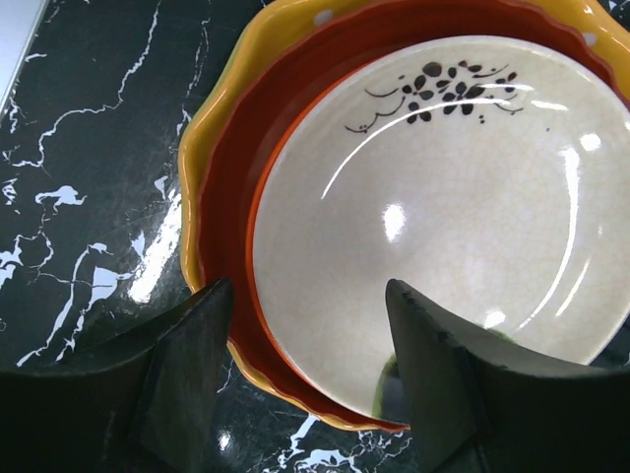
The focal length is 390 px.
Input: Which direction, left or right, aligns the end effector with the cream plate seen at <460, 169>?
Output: right
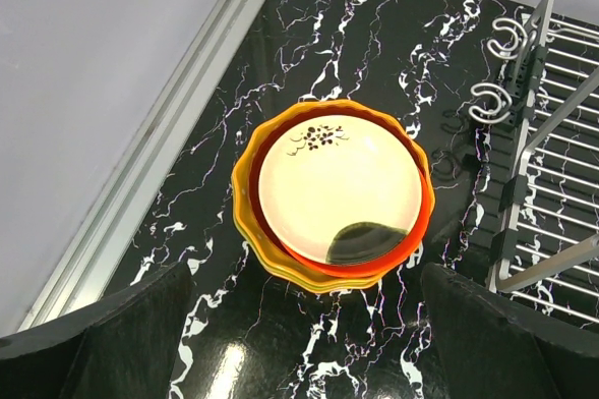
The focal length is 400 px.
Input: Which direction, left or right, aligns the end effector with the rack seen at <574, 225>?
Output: right
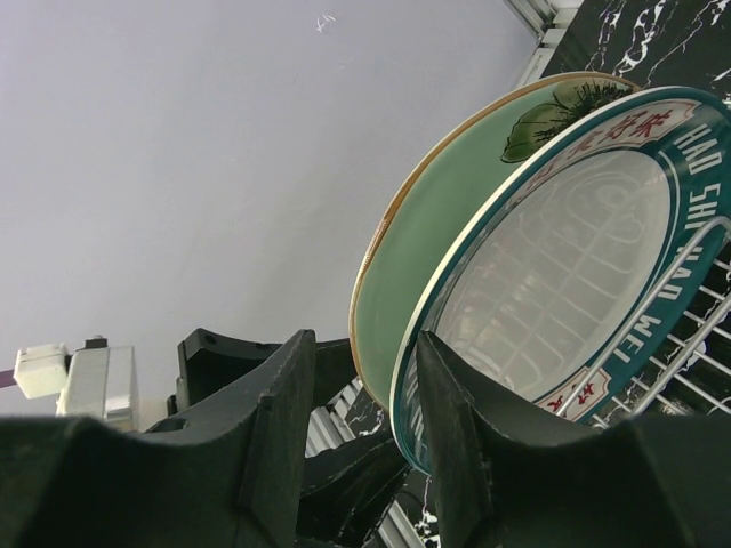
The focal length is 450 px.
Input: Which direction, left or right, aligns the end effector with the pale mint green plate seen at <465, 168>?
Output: right
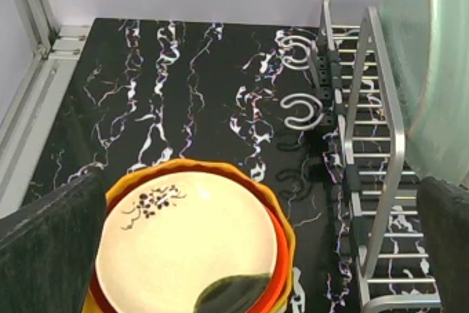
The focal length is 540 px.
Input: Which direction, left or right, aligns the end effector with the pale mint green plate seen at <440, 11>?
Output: right
